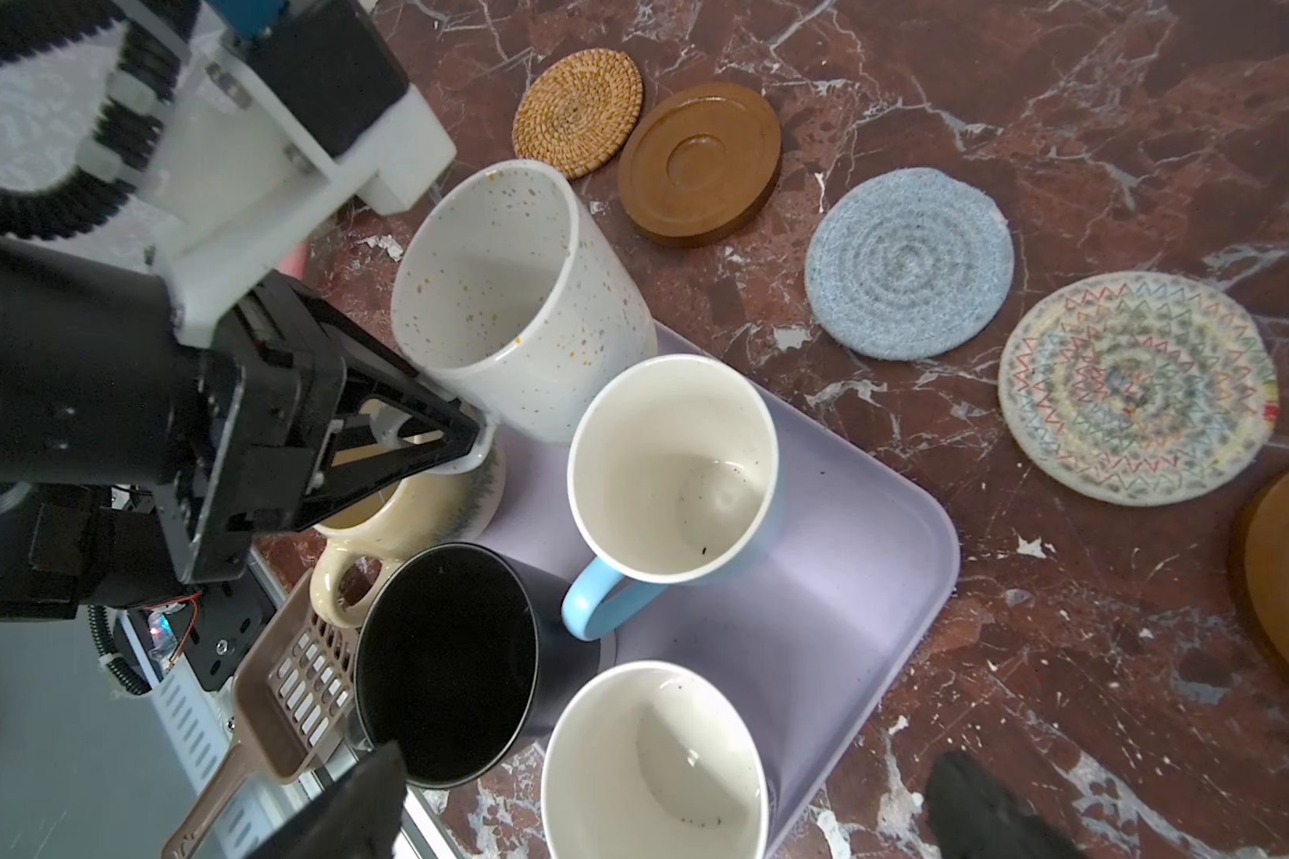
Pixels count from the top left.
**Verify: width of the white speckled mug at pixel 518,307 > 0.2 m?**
No

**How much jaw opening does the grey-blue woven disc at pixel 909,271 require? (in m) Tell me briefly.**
Just about 0.105 m.

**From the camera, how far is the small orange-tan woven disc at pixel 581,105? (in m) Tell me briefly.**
Approximately 0.396 m.

